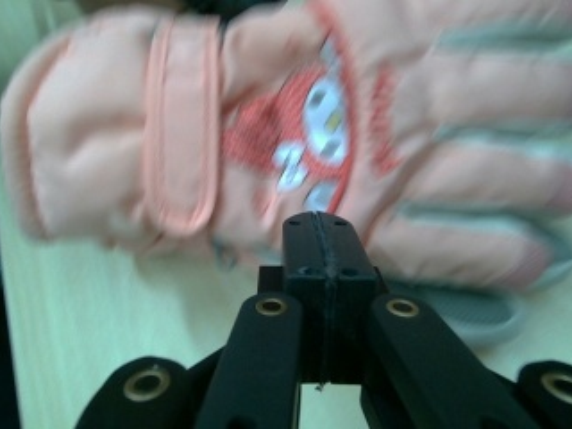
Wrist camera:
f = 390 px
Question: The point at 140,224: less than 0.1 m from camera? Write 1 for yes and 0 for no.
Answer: 0

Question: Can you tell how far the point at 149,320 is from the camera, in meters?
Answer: 0.183 m

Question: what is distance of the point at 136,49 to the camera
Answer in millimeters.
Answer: 145 mm

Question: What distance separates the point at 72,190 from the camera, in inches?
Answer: 5.8 in

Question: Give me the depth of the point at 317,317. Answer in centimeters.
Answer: 7.6 cm

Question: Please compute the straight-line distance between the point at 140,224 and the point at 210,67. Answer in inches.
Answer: 2.6 in

